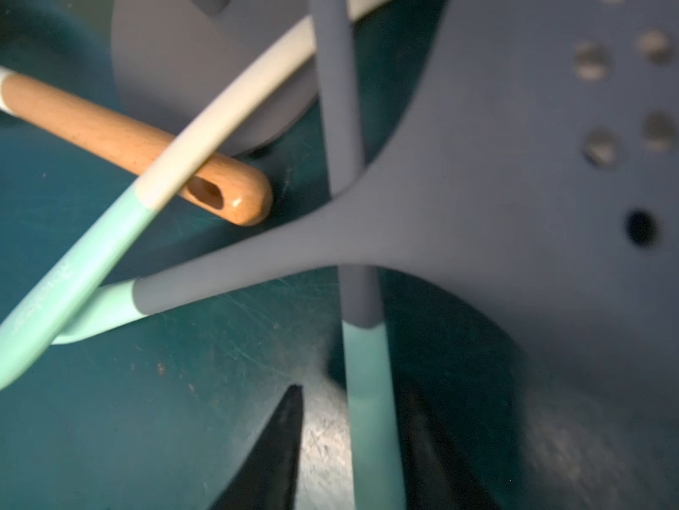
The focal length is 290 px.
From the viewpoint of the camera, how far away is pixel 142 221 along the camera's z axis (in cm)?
9.5

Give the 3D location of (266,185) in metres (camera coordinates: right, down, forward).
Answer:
(-0.026, -0.024, 0.103)

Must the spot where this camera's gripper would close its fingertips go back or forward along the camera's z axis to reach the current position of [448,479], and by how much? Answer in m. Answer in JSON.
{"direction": "back", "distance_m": 0.036}

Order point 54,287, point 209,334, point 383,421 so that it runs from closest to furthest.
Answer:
point 383,421, point 54,287, point 209,334

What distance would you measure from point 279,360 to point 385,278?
5.3 cm

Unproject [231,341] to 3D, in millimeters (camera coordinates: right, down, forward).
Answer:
(-45, 34, 124)

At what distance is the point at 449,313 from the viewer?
92mm

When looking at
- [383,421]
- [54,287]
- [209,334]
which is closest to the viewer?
[383,421]

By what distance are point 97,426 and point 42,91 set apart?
147 mm

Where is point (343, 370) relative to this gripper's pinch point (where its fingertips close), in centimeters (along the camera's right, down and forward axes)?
(-0.1, -0.7, 0.9)

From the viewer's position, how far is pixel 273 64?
90mm

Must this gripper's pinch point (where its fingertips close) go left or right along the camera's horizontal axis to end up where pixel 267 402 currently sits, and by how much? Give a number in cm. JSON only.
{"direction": "left", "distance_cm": 3.2}

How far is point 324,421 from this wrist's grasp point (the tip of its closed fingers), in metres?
0.019

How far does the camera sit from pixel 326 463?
0.358ft

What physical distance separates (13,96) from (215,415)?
0.481 ft

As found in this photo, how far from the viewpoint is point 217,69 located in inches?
4.70

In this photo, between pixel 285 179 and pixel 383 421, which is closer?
pixel 383 421

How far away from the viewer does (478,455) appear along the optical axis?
90 mm

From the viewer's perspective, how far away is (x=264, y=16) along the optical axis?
0.365 feet

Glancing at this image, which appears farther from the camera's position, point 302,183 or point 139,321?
point 139,321

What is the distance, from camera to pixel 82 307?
0.352 ft

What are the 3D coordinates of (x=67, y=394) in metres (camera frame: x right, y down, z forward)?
(-0.146, 0.069, 0.161)

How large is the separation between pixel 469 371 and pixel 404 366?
2.0cm

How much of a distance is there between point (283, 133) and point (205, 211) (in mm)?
48

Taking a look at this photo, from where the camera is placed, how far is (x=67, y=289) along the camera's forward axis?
95 mm

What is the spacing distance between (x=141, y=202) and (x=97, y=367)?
11.0 cm
